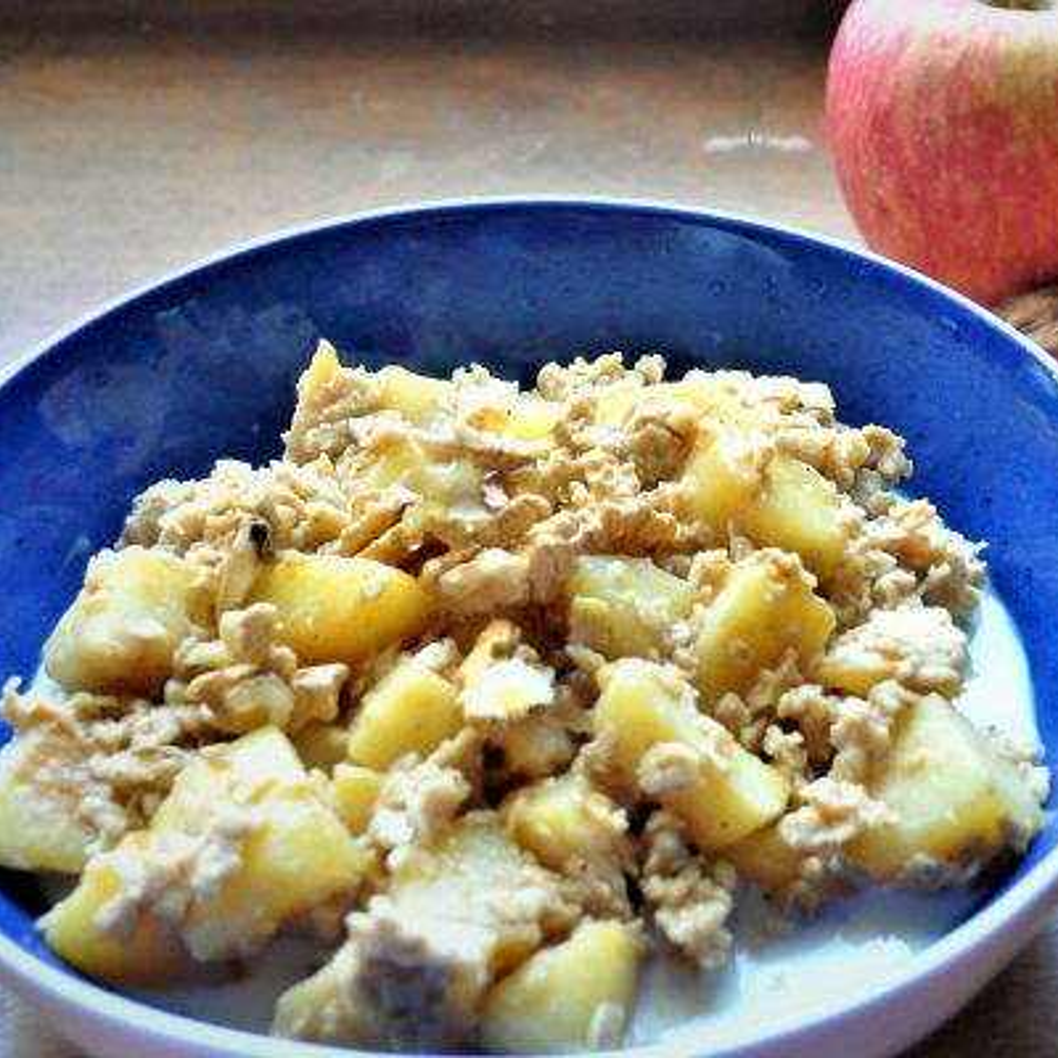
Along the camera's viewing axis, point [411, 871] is thirty-four centimetres out.
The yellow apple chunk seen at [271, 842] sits thirty-four centimetres from the camera.
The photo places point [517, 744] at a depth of thirty-six centimetres.
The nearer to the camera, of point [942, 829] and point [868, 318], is point [942, 829].
